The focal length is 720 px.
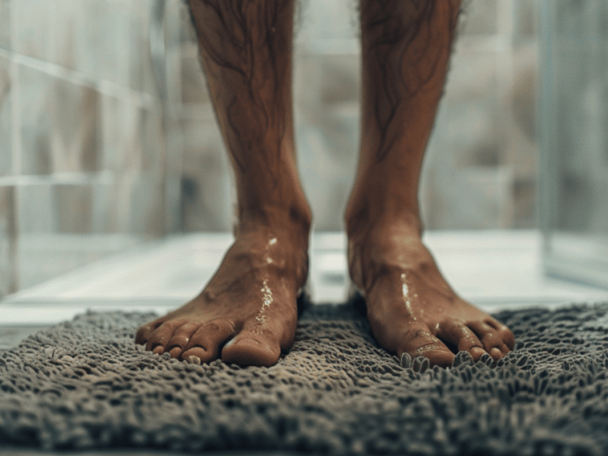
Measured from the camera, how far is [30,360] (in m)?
0.78

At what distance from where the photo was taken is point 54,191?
1566 mm

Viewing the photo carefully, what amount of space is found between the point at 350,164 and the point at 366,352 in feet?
6.26

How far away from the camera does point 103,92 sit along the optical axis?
1941 mm

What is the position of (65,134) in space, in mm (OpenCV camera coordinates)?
(-536, -210, 1644)

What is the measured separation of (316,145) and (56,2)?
49.5 inches

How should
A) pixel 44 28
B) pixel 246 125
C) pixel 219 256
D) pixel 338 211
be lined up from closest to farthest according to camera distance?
pixel 246 125 < pixel 44 28 < pixel 219 256 < pixel 338 211

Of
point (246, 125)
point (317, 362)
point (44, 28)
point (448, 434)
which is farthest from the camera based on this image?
point (44, 28)

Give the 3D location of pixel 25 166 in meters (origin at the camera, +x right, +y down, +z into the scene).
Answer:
(-0.54, -0.12, 1.40)

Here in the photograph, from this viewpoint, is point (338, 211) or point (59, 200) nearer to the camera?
point (59, 200)

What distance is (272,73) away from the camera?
935mm

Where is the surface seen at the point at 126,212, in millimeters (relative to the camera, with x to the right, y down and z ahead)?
(-521, -45, 2130)

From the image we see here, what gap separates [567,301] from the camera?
1.25 m

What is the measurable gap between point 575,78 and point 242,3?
1.11 m

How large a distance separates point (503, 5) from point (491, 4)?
5 cm

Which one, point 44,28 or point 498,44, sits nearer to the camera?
point 44,28

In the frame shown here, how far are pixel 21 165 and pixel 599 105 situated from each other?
1.22m

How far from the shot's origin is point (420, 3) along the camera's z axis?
2.99 feet

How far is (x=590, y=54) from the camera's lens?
1625 mm

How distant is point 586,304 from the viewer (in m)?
1.05

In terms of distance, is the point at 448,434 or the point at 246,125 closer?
the point at 448,434

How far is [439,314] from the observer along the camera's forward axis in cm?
83

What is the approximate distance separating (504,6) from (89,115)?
168cm
